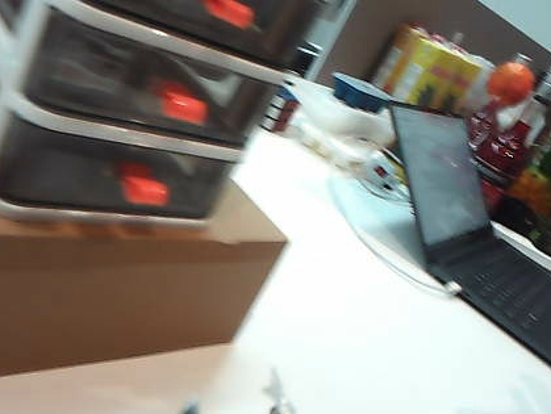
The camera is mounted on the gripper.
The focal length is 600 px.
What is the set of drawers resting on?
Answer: A brown box
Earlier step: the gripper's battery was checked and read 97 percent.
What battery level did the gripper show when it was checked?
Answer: 97 percent
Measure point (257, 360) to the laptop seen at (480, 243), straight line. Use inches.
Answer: A string stretched from point (257, 360) to the laptop seen at (480, 243) would measure 22.6 inches.
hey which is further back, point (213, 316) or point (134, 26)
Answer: Checking point (213, 316) against point (134, 26), the farther from the camera turns out to be point (213, 316).
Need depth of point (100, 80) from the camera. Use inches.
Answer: In this image, the depth of point (100, 80) is roughly 11.0 inches.
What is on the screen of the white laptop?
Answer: The laptop is black, not white
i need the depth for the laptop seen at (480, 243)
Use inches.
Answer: The distance between the camera and the laptop seen at (480, 243) comes out to 35.5 inches.
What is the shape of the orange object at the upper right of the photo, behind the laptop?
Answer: Roughly round
